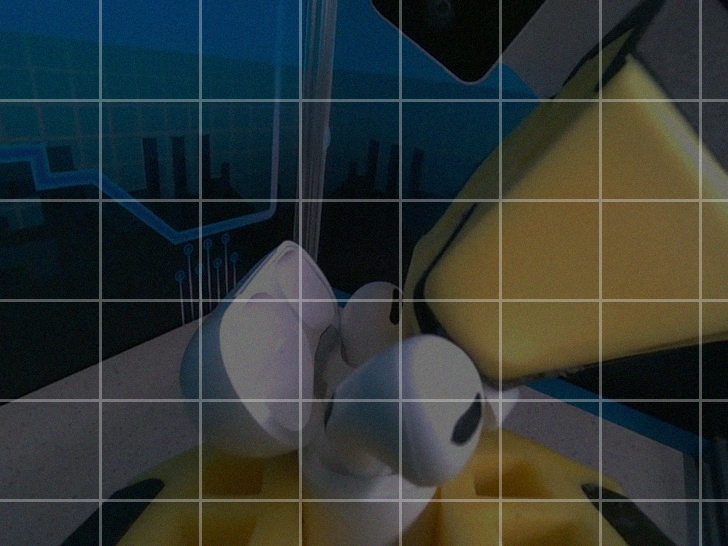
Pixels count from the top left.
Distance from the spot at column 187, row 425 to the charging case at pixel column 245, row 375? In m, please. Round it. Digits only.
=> 0.54
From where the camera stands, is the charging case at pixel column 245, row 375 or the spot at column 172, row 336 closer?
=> charging case at pixel column 245, row 375
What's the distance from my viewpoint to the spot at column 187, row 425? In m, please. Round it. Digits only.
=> 0.52
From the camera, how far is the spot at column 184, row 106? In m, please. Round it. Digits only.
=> 0.61
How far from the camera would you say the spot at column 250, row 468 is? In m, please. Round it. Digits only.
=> 0.07
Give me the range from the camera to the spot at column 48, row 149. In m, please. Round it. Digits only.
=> 0.49
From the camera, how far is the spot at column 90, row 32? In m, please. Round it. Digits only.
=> 0.49
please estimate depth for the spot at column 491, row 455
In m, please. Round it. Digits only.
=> 0.07
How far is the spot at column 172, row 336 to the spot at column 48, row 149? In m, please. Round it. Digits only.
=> 0.31
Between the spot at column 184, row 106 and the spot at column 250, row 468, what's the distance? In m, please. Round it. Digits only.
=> 0.64
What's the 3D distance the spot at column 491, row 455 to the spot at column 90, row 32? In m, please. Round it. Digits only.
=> 0.61
